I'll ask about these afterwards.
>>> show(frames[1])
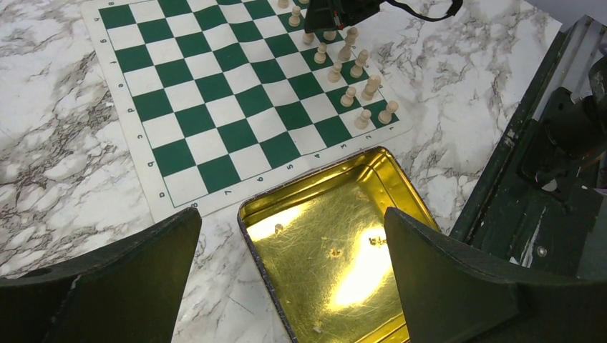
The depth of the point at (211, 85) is 38.3 cm.
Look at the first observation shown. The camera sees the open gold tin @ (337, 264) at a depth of 31.9 cm.
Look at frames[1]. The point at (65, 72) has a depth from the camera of 35.9 cm.
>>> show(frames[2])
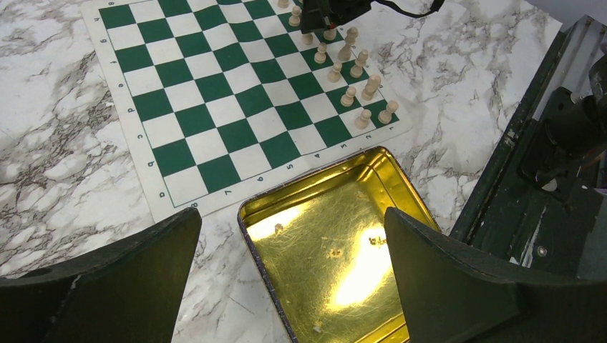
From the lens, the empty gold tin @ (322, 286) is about 30.8 cm away.
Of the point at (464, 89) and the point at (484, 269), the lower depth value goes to the point at (484, 269).
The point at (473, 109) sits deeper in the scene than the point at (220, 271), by 14.1 cm.
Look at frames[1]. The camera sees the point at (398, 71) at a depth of 44.8 cm.
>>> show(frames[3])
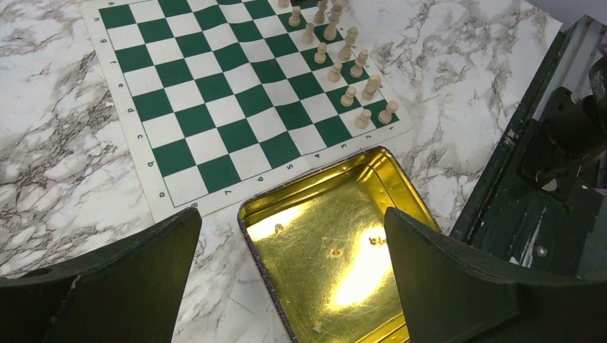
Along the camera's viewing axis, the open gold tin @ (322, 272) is 31.3 cm out.
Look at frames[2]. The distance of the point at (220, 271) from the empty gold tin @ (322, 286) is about 10.2 cm.
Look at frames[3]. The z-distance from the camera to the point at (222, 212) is 32.5 cm.
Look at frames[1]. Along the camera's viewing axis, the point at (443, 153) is 40.4 cm out.
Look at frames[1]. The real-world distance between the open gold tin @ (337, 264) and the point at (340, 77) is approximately 24.9 cm.
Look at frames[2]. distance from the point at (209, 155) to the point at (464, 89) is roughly 37.5 cm
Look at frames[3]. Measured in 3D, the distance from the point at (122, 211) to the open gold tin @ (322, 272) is 21.0 cm.
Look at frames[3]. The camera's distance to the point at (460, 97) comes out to 44.9 cm.
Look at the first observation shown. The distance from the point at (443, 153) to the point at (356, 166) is 13.9 cm.
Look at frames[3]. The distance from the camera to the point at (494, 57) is 49.7 cm.
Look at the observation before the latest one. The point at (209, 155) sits 34.6 cm from the camera.
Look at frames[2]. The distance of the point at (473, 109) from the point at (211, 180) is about 37.2 cm.
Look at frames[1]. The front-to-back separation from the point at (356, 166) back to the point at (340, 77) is 8.1 cm.
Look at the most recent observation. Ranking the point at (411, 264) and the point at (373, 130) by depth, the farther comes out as the point at (373, 130).
